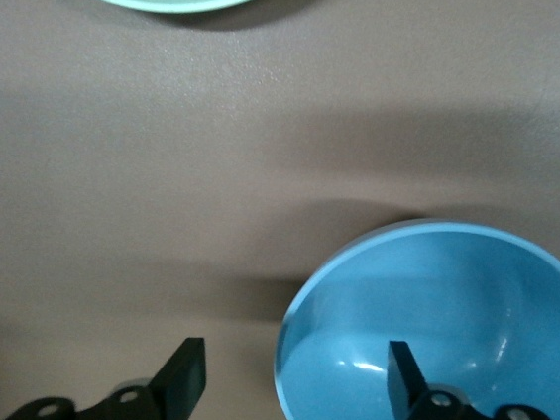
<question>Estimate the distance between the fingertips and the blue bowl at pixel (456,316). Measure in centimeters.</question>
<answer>9.5</answer>
